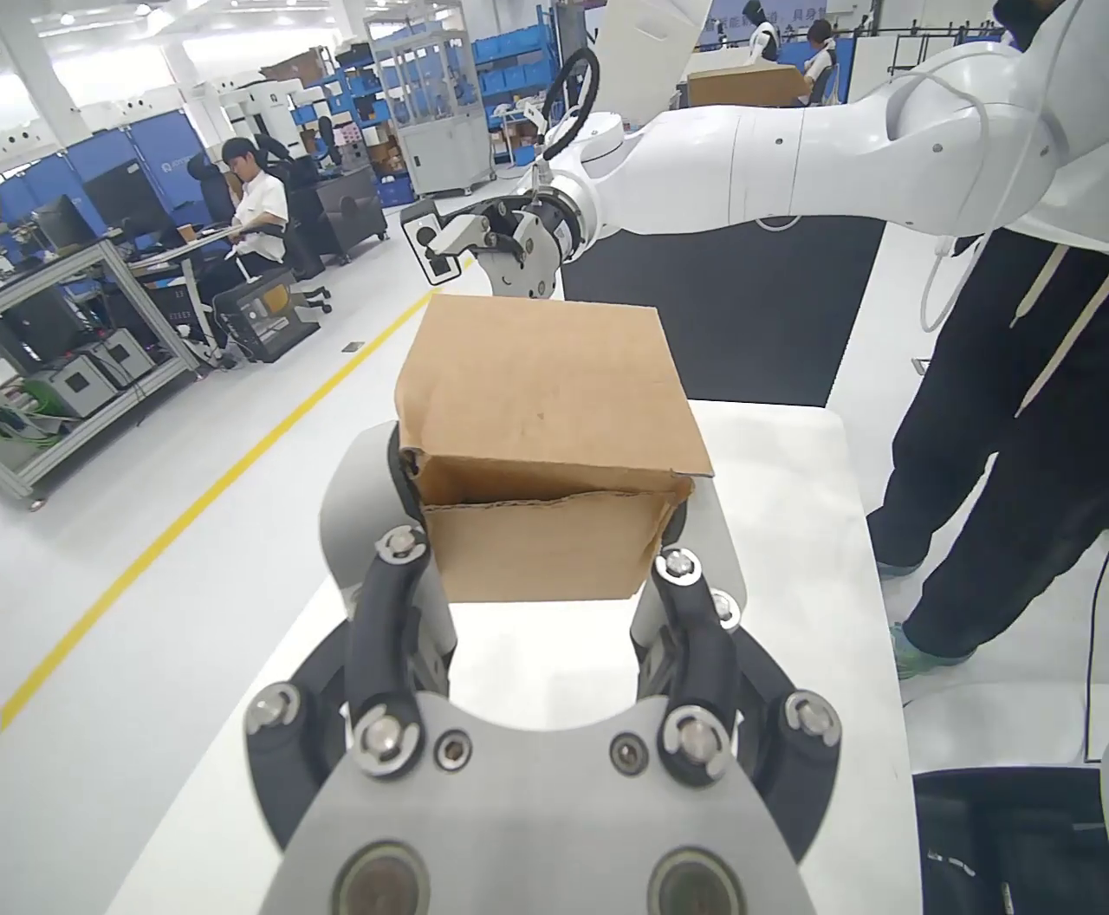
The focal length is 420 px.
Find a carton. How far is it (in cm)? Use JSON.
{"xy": [548, 400], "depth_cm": 11.2}
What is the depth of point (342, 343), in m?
2.641
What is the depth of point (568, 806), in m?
0.053
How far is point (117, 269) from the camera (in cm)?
214.4
